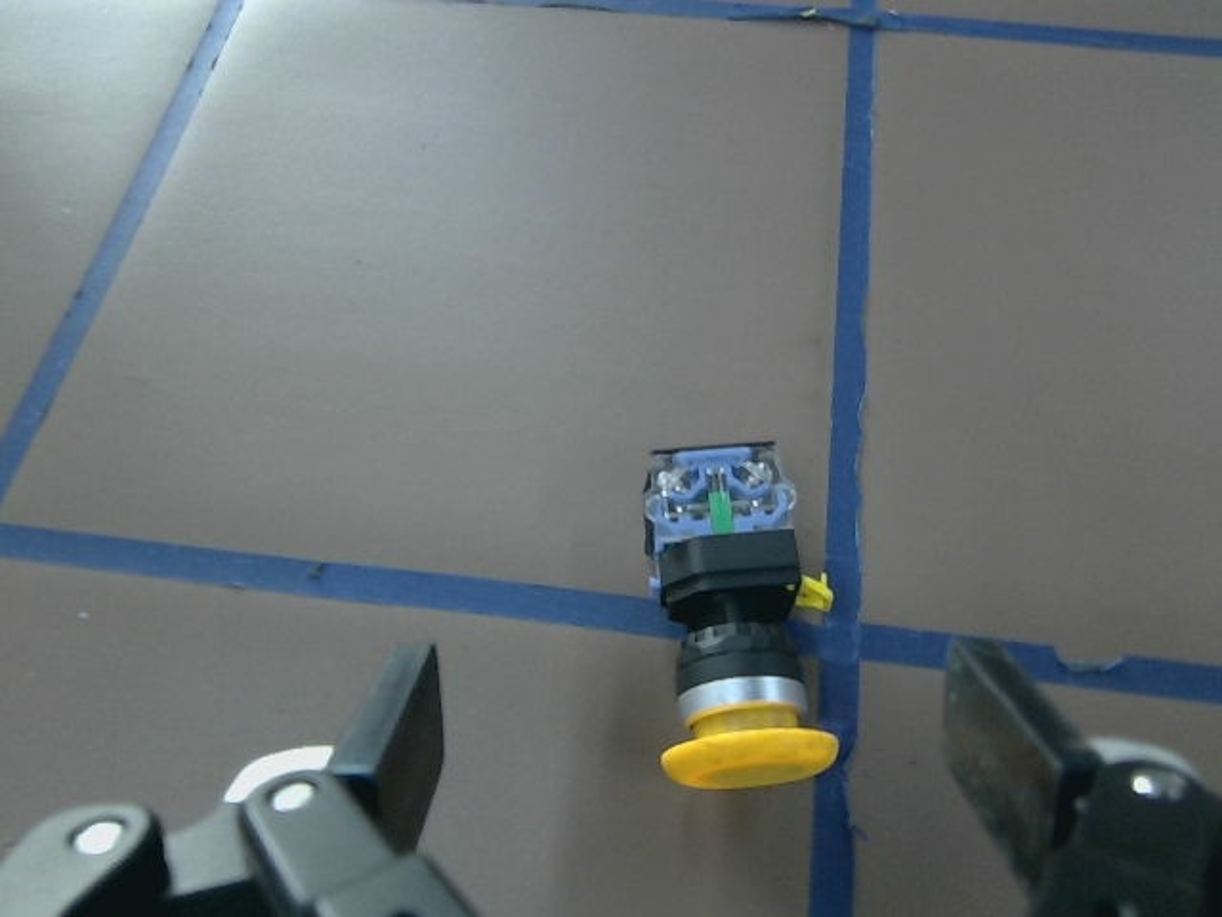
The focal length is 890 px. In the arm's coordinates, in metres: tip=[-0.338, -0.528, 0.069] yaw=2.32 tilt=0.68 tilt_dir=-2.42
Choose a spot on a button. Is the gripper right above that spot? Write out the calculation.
Button: pixel (730, 612)
Where the gripper would land: (679, 721)
Error right in the picture ≈ 0.012 m
Error up in the picture ≈ 0.024 m
Picture right, in the arm's axes = (cos(yaw), sin(yaw)) = (cos(2.32), sin(2.32)) = (-0.681, 0.732)
Picture up, in the arm's axes = (-sin(yaw), cos(yaw)) = (-0.732, -0.681)
Move = error right × picture right + error up × picture up = 0.012 × (-0.681, 0.732) + 0.024 × (-0.732, -0.681) = (-0.026, -0.008) m
Target = tip + move = (-0.338, -0.528) + (-0.026, -0.008) = (-0.364, -0.536) m
Length of the move = √((-0.026)² + (-0.008)²) = 0.027 m
Lined up (within 0.02 m)? 0.027 ≥ 0.02, so no
